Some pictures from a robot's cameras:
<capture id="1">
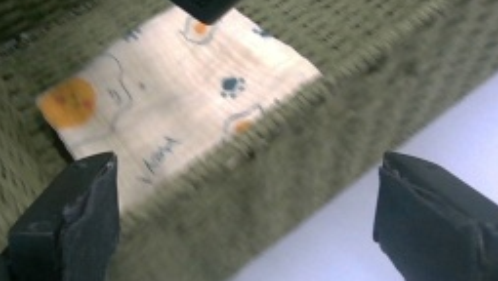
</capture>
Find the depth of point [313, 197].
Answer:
8.6 in
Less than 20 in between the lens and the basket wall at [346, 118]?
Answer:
yes
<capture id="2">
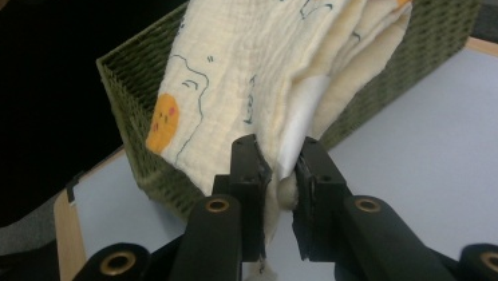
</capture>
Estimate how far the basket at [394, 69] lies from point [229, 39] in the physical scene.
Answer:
7.7 in
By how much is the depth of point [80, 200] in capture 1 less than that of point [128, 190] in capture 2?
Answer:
12.0 in
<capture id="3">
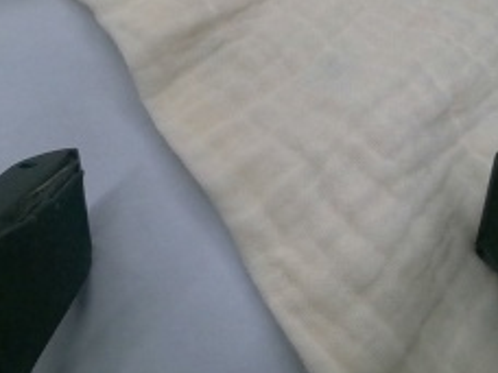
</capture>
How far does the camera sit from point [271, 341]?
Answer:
3.6 in
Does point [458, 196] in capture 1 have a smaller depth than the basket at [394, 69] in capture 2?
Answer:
yes
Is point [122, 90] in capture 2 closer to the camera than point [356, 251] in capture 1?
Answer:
no
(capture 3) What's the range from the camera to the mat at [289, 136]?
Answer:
3.9 in
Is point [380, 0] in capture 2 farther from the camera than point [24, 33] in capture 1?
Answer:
no
